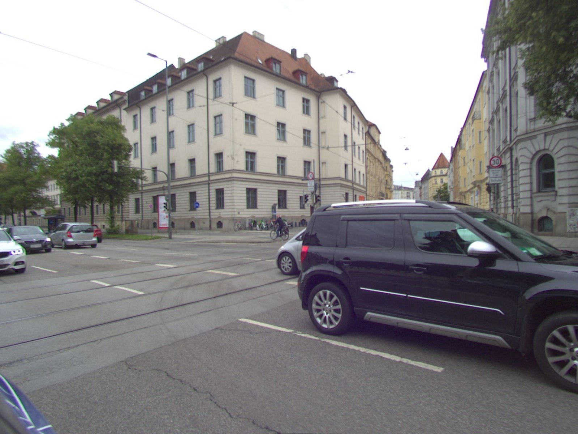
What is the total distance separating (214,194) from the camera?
137 ft

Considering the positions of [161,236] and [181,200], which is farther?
[181,200]

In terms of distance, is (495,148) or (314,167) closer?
(495,148)

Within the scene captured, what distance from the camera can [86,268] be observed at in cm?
1367

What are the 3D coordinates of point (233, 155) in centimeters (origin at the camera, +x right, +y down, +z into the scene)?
(-605, -651, 3950)

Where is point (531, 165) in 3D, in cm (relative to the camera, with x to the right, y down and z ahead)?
(1509, -308, 2186)

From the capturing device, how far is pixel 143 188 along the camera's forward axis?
175ft

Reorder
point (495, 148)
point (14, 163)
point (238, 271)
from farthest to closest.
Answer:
1. point (14, 163)
2. point (495, 148)
3. point (238, 271)

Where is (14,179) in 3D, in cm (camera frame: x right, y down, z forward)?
(-4512, -604, 6101)

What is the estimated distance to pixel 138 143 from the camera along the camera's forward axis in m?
54.5

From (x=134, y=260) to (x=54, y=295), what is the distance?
8.43 m

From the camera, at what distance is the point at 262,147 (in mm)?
42666

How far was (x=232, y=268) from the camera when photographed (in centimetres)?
1191

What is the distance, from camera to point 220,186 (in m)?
40.8

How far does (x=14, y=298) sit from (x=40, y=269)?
677cm

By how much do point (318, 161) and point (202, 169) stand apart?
52.9 ft

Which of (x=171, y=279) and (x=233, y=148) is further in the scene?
(x=233, y=148)

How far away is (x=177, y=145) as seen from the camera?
4706 cm

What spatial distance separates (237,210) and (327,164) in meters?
16.0

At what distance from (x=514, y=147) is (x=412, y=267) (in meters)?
24.9

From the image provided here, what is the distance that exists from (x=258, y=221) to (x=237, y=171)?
6.07m

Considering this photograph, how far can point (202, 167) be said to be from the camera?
142 feet

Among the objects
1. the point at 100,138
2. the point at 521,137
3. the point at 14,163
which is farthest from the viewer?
the point at 14,163
